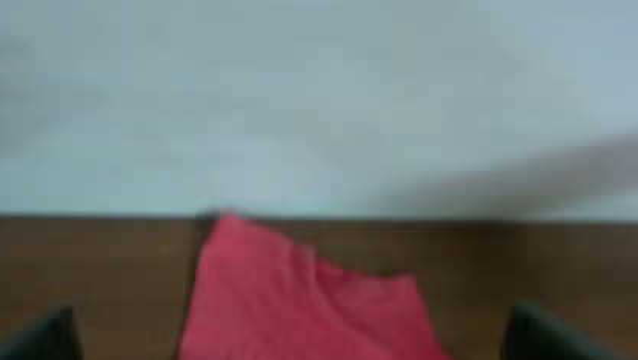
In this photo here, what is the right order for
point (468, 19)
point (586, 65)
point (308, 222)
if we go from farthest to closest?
point (308, 222) > point (586, 65) > point (468, 19)

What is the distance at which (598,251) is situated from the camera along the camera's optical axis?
0.529 meters

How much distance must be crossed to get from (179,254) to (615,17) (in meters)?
0.330

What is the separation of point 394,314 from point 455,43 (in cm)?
22.3

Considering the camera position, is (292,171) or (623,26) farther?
(292,171)

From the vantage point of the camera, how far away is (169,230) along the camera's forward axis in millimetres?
392

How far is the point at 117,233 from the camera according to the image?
378 mm

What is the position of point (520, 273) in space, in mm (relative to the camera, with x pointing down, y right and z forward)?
(86, 188, 481)

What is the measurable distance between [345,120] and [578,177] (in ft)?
0.826

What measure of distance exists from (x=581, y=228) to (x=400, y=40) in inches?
14.82

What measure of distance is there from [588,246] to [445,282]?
0.607 feet

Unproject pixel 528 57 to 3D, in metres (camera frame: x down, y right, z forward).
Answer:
(-0.074, 0.125, 0.302)

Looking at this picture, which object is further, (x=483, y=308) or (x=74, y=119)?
(x=483, y=308)

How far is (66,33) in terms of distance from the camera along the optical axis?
0.752 ft

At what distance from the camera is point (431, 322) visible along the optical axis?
1.384 ft

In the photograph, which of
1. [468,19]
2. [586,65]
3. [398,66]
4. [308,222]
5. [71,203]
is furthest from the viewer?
[308,222]

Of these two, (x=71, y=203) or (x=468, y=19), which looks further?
(x=71, y=203)

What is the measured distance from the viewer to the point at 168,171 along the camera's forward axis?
0.344m

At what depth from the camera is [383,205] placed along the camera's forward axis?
44.0cm

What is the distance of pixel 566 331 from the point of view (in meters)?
0.081

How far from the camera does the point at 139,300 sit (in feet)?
1.171

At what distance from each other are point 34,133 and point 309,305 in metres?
0.227

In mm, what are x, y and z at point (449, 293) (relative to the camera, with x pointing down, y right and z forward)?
(97, 113, 444)
